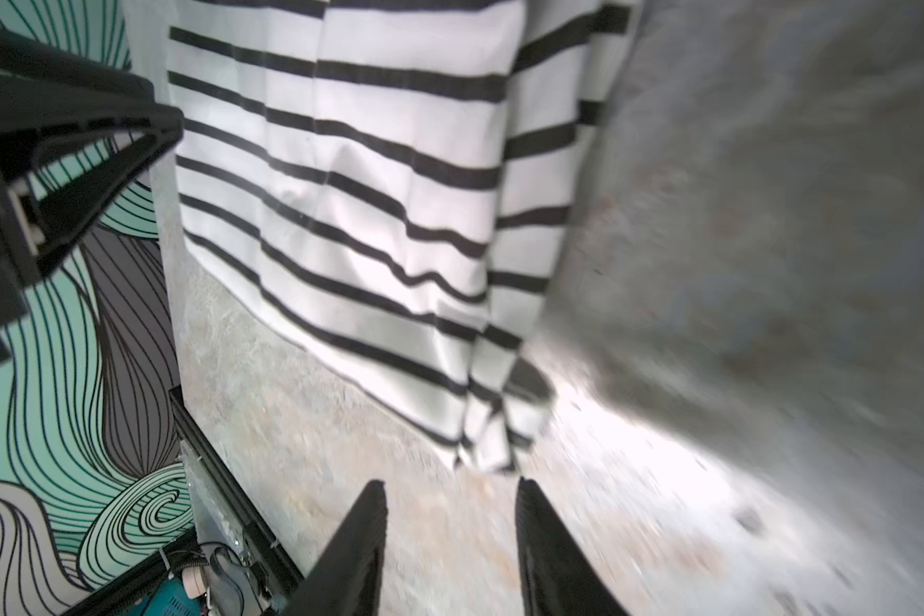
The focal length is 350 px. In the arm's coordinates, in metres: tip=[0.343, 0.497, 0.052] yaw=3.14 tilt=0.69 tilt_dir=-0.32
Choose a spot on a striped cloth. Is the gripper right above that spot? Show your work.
Striped cloth: at (391, 117)
Spot straight below the gripper: (509, 430)
Gap right in the image ≈ -0.041 m
Gap up in the image ≈ 0.097 m
Image right, in the arm's axes = (cos(yaw), sin(yaw)) = (cos(3.14), sin(3.14)) = (-1.000, 0.002)
Image up, in the arm's axes = (-sin(yaw), cos(yaw)) = (-0.002, -1.000)
Move = gap right * image right + gap up * image up = -0.041 * (-1.000, 0.002) + 0.097 * (-0.002, -1.000) = (0.041, -0.097) m
New position = tip + move = (0.343, 0.497) + (0.041, -0.097) = (0.384, 0.400) m
Length of the move = sqrt(0.041^2 + (-0.097)^2) = 0.105 m
Lined up (within 0.02 m)? 0.105 >= 0.02, so no
